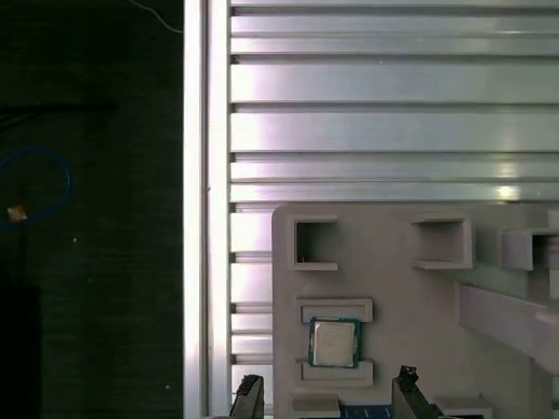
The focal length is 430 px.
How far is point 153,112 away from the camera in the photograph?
1232mm

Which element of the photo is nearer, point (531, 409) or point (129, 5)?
point (531, 409)

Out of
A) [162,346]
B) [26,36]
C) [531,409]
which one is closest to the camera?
[531,409]

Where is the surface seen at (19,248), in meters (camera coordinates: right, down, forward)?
(-0.731, 0.110, 1.230)

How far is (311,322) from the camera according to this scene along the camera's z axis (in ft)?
1.038

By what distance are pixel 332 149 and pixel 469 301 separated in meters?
0.155

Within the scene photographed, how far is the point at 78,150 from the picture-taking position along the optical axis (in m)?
1.241

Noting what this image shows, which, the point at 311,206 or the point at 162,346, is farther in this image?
the point at 162,346

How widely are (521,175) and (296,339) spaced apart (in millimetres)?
224

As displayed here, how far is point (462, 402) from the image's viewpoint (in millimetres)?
309

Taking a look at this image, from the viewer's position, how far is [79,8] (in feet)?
4.157

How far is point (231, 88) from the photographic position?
35.1 cm

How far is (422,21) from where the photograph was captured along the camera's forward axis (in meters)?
0.346

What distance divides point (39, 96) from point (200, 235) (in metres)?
1.160

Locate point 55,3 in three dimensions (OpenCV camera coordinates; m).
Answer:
(-0.644, -0.592, 1.273)

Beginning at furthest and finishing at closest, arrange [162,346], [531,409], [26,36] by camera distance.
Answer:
[26,36], [162,346], [531,409]

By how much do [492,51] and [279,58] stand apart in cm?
17.4

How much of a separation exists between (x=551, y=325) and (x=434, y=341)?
0.470ft

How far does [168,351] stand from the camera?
1.189 m

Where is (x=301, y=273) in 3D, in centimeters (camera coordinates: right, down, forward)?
(1.7, 4.9, 33.1)

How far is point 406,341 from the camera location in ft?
1.060

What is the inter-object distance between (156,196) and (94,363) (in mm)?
497

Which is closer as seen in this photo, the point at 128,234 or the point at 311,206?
the point at 311,206
